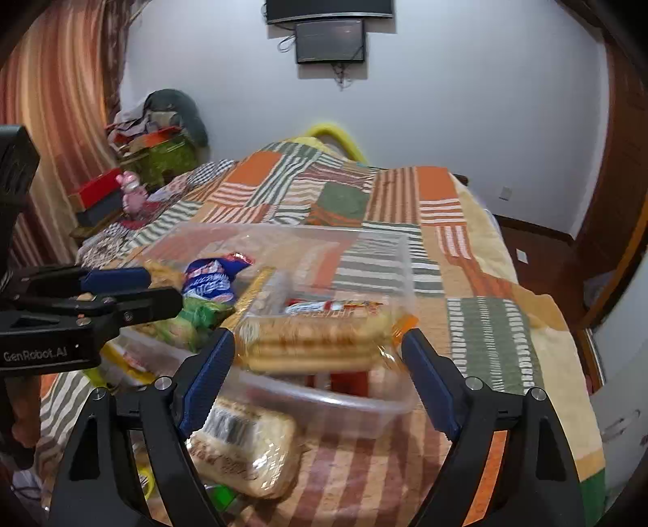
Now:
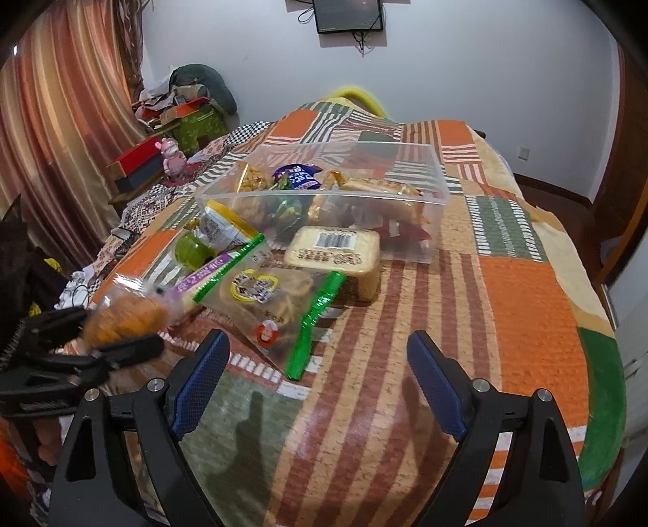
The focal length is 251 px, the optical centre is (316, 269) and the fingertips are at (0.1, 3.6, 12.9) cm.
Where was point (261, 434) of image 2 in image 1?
out of view
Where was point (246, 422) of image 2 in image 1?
out of view
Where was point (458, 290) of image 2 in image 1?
[409, 485]
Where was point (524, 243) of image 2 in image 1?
[519, 377]
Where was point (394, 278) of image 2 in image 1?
[320, 465]
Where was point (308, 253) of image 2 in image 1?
[193, 443]
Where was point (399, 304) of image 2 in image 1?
[318, 510]
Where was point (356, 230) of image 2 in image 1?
[262, 412]
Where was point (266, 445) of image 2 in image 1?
out of view
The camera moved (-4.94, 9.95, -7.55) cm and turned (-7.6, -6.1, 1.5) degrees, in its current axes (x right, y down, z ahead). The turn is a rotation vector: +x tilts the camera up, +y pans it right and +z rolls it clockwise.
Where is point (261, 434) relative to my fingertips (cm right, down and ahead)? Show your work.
Match in image 1: out of view, so can't triangulate
Estimated depth ≈ 12.3 cm
Right of the camera ≈ -3.3 cm
Down from the camera ≈ 9.8 cm
Offset = (right, down, depth) - fingertips = (-3.3, 9.8, 12.3) - (0.1, 3.6, 12.9) = (-3.4, 6.2, -0.6) cm
Between the fingers? no
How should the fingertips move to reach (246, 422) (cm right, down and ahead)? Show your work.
Match in image 1: out of view, so can't triangulate
Estimated depth ≈ 13.0 cm
Right of the camera ≈ -4.3 cm
Down from the camera ≈ 9.5 cm
Offset = (right, down, depth) - fingertips = (-4.3, 9.5, 13.0) - (0.1, 3.6, 12.9) = (-4.4, 5.9, 0.1) cm
Between the fingers? no
